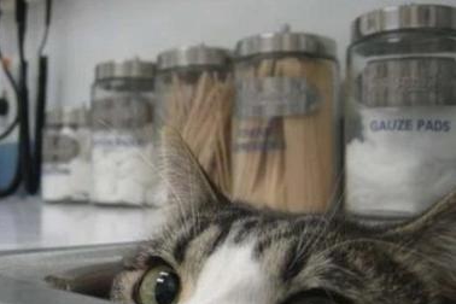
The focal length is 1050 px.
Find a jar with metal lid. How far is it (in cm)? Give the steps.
Position in the image: (286, 121)
Edge pixels: (286, 27), (286, 210)
Size in pixels = 210 − 27 = 183 px
Physical size ≈ 18.0 cm
Distance from the camera = focal length × physical size / size in pixels = 1050 × 18.0 / 183 = 103.3 cm
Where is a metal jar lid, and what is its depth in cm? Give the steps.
Position in the image: (286, 44)
Edge pixels: (237, 44), (335, 45)
Size in pixels = √((335 − 237)² + (45 − 44)²) = 98 px
Physical size ≈ 9.8 cm
Distance from the camera = focal length × physical size / size in pixels = 1050 × 9.8 / 98 = 105.0 cm
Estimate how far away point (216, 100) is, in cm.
113.2
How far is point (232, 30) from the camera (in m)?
1.285
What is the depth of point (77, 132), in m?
1.435
